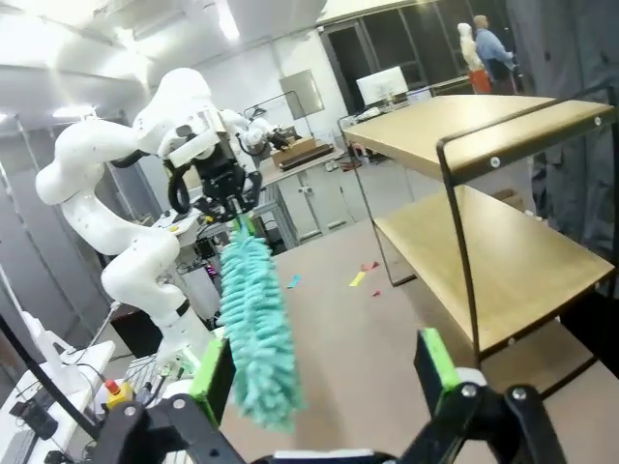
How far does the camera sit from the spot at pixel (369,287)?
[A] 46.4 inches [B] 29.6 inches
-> B
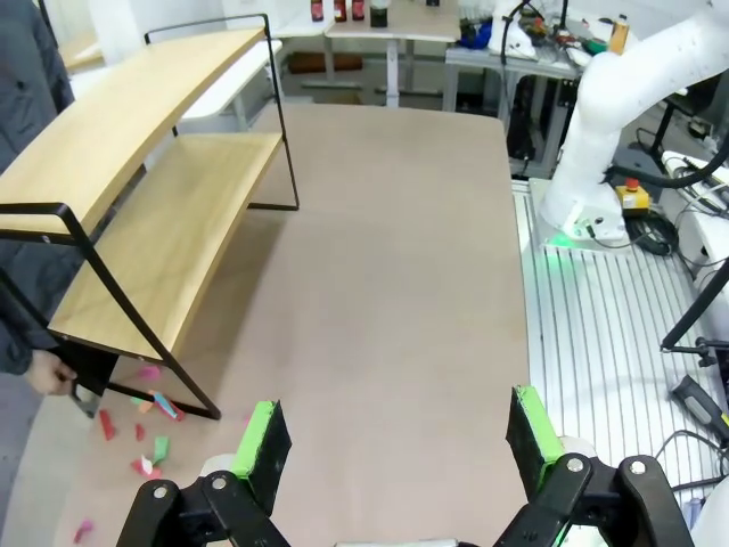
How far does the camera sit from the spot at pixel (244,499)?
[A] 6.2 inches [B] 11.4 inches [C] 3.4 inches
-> C
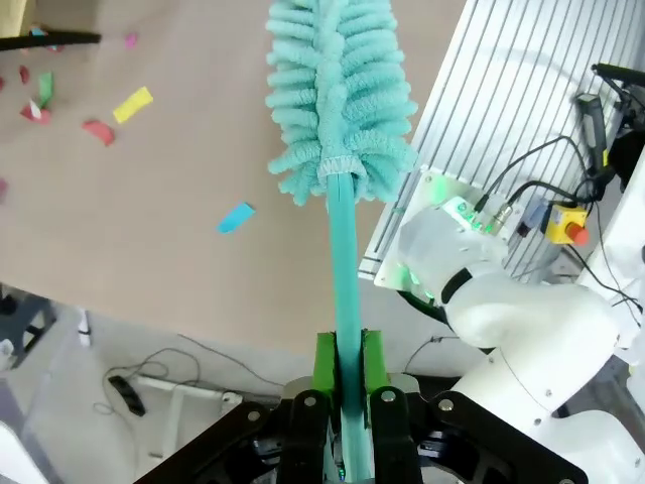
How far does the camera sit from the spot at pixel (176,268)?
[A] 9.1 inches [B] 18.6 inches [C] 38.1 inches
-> B
